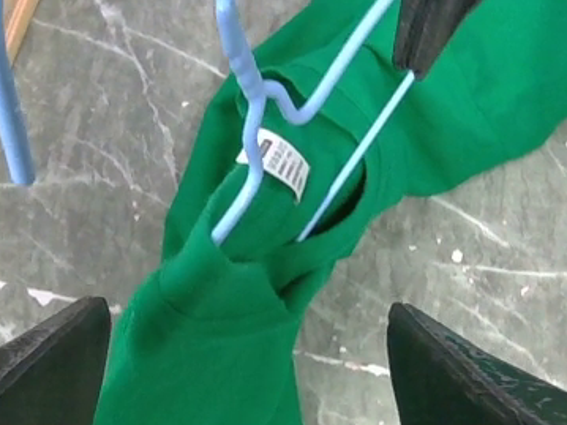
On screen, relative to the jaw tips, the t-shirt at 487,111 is higher.
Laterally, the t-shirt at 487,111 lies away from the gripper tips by 14.3 cm to the right.
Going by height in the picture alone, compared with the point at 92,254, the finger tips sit lower.
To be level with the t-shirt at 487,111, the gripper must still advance 23.1 cm.
